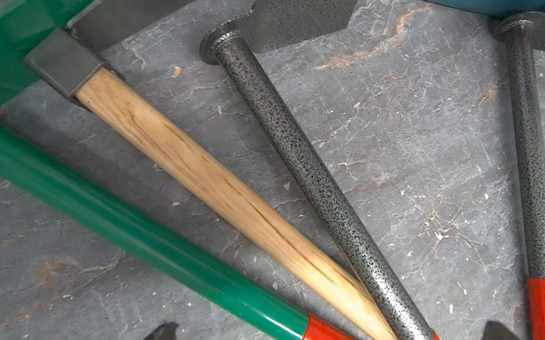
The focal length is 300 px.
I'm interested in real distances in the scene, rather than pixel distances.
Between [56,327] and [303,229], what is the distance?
0.155 meters

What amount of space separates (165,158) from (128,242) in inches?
1.94

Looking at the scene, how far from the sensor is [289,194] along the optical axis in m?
0.231

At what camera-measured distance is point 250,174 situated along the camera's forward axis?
0.231 m

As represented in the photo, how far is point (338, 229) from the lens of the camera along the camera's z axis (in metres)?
0.188

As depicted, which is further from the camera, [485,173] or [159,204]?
[485,173]

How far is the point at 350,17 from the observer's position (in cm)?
25.0

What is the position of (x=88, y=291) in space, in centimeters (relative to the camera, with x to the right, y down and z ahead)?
(-10.8, 6.9, 20.5)

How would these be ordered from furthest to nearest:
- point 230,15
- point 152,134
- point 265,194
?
point 230,15 > point 265,194 > point 152,134

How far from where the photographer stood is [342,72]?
25.8cm

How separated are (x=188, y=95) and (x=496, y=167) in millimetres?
280

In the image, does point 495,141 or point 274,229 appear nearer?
point 274,229

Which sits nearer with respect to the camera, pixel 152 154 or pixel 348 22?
pixel 152 154

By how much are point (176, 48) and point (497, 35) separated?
0.310m

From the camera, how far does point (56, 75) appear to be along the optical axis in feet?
0.649

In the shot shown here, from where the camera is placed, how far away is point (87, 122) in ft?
0.738

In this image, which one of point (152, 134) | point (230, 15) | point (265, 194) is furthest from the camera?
point (230, 15)

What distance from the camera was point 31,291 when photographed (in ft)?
0.663

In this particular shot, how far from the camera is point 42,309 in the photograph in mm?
201

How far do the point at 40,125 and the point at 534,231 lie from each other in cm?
37.9

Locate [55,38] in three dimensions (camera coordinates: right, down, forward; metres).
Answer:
(-0.120, -0.070, 0.199)

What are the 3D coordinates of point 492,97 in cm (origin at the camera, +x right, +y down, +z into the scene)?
(22.4, -7.0, 27.5)

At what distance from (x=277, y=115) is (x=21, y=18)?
13.7 cm
